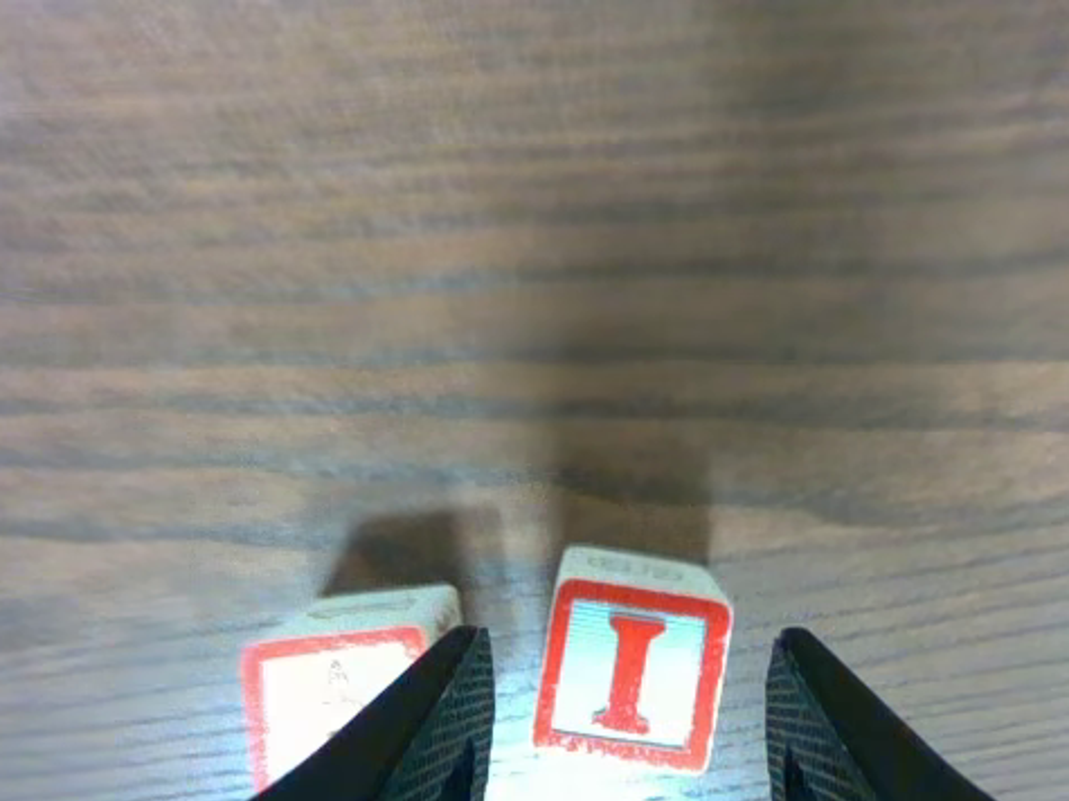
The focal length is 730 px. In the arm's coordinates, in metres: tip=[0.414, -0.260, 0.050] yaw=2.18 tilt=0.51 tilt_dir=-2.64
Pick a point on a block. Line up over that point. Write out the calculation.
Block: pixel (642, 615)
Where the gripper would land: (609, 617)
Error right in the picture ≈ 0.005 m
Error up in the picture ≈ 0.000 m
Picture right, in the arm's axes = (cos(yaw), sin(yaw)) = (cos(2.18), sin(2.18)) = (-0.572, 0.820)
Picture up, in the arm's axes = (-sin(yaw), cos(yaw)) = (-0.820, -0.572)
Move = error right × picture right + error up × picture up = 0.005 × (-0.572, 0.820) + 0.000 × (-0.820, -0.572) = (-0.003, 0.004) m
New position = tip + move = (0.414, -0.260) + (-0.003, 0.004) = (0.411, -0.256) m
Distance to move = √((-0.003)² + 0.004²) = 0.005 m
Lined up to begin with (within 0.02 m)? 0.005 < 0.02, so yes
